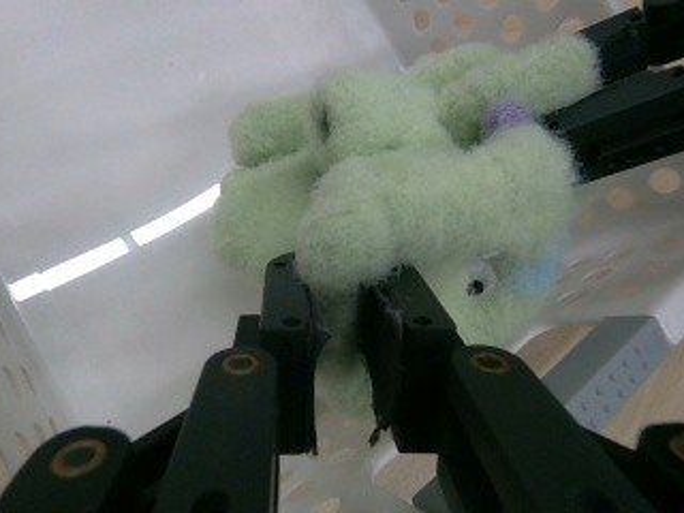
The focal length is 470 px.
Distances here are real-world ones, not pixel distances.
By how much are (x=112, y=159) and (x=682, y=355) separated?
0.29 m

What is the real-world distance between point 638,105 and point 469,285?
50mm

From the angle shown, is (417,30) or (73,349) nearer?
(73,349)

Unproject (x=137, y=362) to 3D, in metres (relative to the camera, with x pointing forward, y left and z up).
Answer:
(0.148, 0.068, -0.035)

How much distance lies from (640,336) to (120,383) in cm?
14.9

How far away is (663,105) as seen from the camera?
3.97 inches

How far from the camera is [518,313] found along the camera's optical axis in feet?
0.36

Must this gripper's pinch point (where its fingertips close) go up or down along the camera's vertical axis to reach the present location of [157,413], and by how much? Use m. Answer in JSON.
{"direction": "down", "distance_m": 0.044}

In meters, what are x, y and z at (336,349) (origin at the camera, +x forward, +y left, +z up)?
(0.091, 0.001, -0.018)

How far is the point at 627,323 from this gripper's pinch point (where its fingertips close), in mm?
76

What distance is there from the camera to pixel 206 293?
0.535 ft

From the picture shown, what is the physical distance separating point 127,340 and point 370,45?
0.557 feet

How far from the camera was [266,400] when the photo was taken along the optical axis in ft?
0.20

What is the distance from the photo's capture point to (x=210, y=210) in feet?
0.56

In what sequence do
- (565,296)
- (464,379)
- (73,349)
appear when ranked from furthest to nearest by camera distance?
(565,296), (73,349), (464,379)

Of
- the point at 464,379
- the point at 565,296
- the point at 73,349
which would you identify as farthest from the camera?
the point at 565,296

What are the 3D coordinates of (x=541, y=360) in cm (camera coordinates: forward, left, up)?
(21.5, -8.8, -4.6)

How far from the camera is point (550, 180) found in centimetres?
9.3

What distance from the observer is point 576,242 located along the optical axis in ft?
0.63

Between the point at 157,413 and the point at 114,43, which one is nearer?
the point at 157,413

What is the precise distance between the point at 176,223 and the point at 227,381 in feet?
0.37

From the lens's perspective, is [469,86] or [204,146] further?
[204,146]

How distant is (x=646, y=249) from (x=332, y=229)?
126 mm

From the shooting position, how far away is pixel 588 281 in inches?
6.44

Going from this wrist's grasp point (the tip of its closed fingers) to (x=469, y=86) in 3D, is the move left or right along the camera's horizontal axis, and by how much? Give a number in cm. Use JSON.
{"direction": "right", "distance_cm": 3.1}

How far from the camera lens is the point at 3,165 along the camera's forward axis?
14.4 centimetres

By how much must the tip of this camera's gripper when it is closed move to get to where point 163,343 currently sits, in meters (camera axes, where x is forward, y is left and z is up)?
(0.039, 0.060, -0.022)
